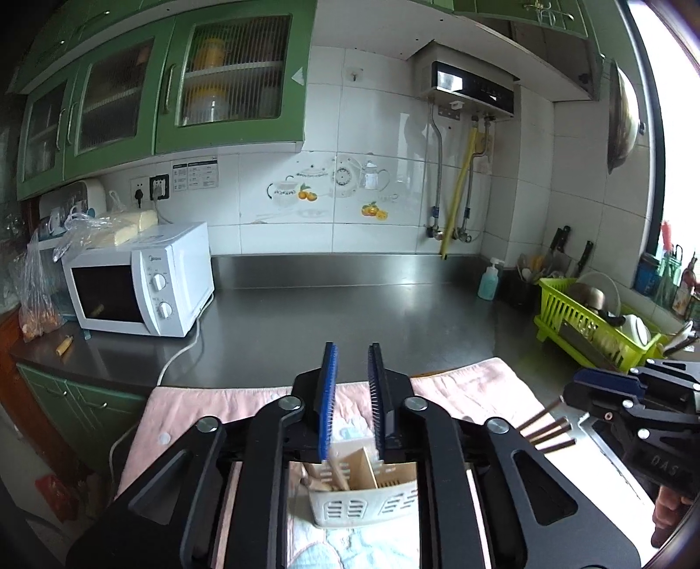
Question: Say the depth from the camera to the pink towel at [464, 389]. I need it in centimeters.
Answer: ~50.0 cm.

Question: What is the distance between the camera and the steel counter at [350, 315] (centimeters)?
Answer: ~80.7 cm.

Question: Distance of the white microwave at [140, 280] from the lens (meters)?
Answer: ~0.496 m.

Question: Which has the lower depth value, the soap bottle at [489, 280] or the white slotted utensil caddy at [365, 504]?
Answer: The white slotted utensil caddy.

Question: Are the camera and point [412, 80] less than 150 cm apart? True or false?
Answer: True.

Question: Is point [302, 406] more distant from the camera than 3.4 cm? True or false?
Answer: True.

